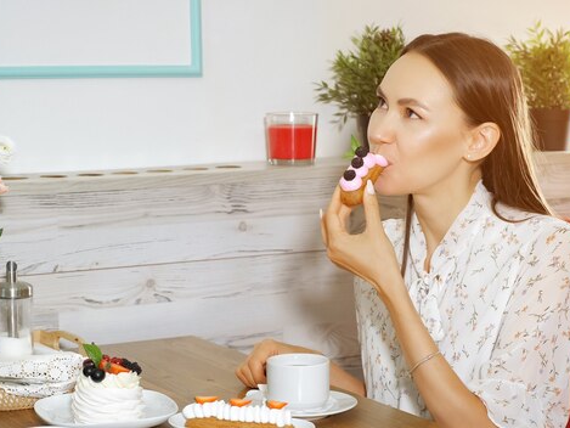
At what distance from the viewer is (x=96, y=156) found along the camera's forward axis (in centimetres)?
242

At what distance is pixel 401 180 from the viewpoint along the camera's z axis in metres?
1.87

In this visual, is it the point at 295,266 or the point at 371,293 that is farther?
the point at 295,266

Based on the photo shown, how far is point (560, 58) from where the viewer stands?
112 inches

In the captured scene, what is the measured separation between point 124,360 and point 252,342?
1022mm

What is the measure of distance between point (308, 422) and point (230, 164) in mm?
1128

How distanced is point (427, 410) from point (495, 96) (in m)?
0.57

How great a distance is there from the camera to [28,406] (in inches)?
66.3

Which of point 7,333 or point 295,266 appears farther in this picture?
point 295,266

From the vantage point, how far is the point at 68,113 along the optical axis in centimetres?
237

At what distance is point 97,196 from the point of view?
233 cm

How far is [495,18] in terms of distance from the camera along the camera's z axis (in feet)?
9.61

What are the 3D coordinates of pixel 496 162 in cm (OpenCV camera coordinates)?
(37, -9, 194)

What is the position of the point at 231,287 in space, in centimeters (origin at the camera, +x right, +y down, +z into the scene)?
(-12, 17, 254)

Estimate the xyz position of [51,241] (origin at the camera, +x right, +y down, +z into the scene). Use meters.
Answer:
(-0.49, 0.06, 2.30)

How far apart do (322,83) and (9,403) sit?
1.27 meters

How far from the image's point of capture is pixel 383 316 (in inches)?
82.5

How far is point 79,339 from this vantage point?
1.90m

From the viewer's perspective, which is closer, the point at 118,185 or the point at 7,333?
the point at 7,333

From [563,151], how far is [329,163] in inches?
26.7

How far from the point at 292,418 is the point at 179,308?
0.98 meters
